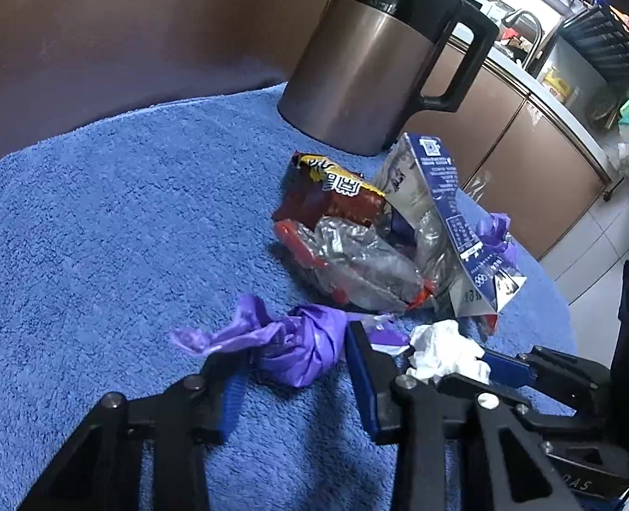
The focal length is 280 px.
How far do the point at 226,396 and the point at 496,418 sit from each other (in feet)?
0.255

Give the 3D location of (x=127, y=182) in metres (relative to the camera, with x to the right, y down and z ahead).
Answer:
(-0.125, -0.049, 0.155)

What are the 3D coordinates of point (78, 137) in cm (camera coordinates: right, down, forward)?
(-19.5, -9.9, 16.0)

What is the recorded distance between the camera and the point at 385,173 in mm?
194

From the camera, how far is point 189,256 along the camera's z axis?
0.143m

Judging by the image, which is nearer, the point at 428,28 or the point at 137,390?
the point at 137,390

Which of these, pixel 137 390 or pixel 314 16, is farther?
pixel 314 16

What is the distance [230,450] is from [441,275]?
149mm

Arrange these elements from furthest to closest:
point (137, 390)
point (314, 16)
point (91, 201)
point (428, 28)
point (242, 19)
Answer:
point (314, 16) > point (242, 19) > point (428, 28) > point (91, 201) > point (137, 390)

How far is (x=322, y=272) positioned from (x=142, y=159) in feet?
0.515

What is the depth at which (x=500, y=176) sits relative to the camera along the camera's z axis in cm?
83.7

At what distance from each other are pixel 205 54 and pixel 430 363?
14.02 inches

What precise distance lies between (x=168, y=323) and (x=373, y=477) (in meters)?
0.121

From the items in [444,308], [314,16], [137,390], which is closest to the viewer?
[137,390]

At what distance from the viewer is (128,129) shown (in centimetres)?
19.0

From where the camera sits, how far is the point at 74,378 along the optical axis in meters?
0.078

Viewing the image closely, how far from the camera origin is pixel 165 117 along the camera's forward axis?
220 mm

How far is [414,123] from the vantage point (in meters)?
0.908

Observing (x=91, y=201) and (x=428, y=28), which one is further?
(x=428, y=28)

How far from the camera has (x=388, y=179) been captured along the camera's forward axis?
0.190 m

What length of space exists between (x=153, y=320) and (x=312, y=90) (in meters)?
0.273

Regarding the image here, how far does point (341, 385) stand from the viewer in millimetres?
130

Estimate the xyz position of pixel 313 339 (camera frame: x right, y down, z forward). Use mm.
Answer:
(0, 33, 109)
